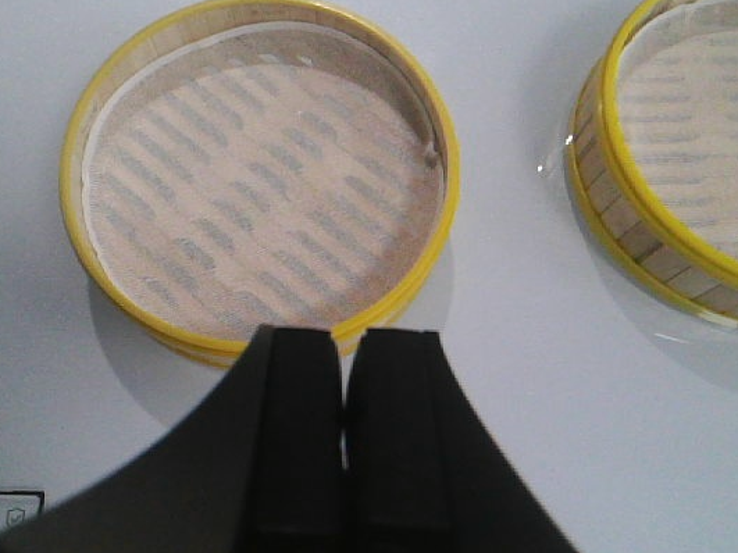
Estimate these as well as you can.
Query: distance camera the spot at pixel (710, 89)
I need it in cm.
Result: 42.9 cm
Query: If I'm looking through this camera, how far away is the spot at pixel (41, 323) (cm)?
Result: 40.1 cm
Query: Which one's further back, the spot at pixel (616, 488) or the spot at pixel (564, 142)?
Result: the spot at pixel (564, 142)
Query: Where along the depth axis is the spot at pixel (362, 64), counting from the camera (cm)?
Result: 41.5 cm
